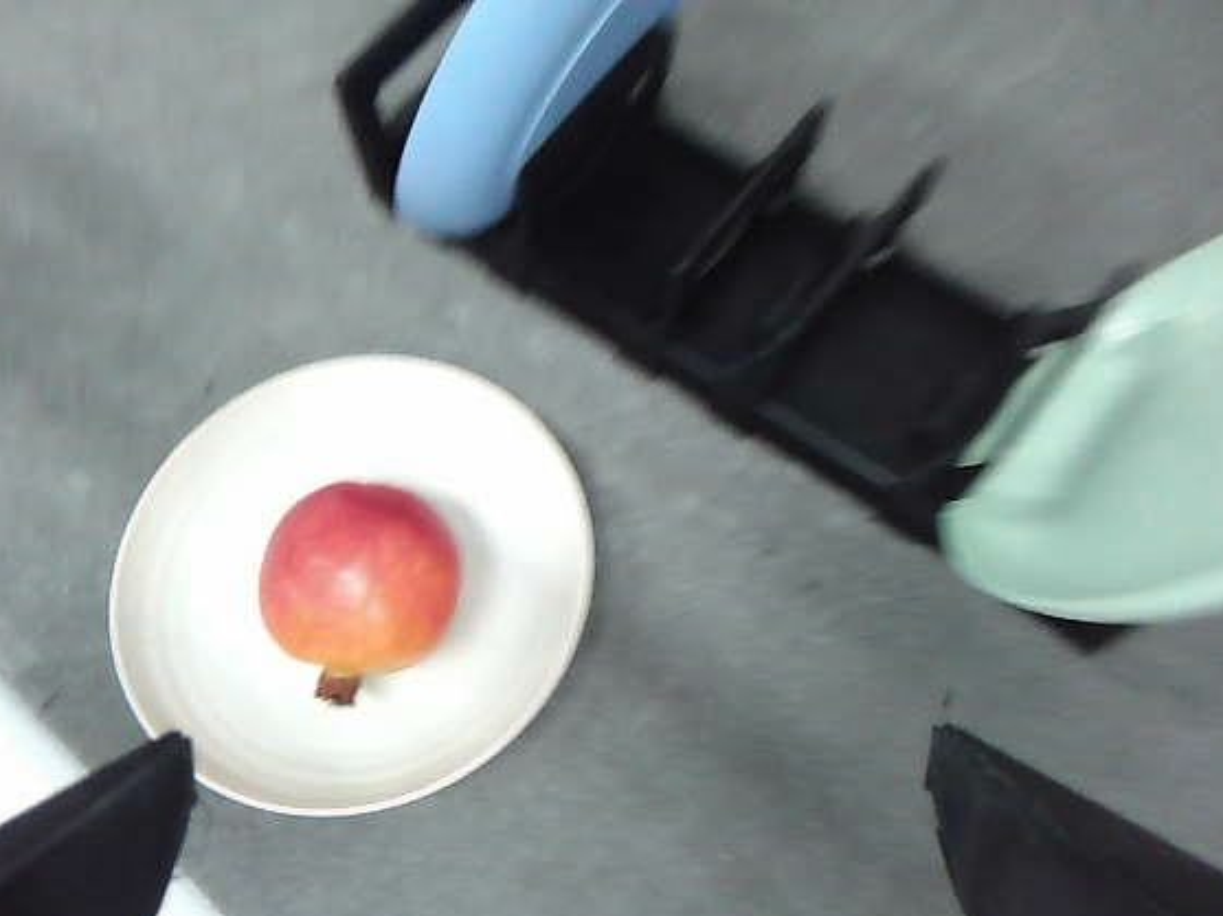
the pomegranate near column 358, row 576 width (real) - 7.7cm
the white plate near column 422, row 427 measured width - 20.2cm
